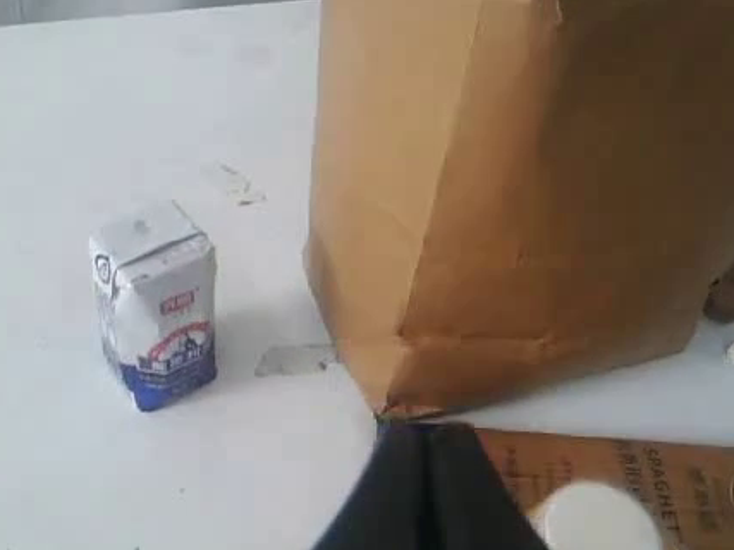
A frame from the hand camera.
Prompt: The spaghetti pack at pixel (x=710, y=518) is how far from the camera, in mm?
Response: Around 423 mm

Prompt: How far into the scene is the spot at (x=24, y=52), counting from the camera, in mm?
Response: Around 663 mm

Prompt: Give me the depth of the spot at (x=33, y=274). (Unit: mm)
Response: Around 515 mm

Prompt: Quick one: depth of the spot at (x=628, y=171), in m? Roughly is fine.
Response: Around 0.35 m

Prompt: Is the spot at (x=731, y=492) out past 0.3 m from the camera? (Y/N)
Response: Y

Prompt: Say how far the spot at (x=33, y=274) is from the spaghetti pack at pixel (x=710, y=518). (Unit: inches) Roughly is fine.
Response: Around 16 in

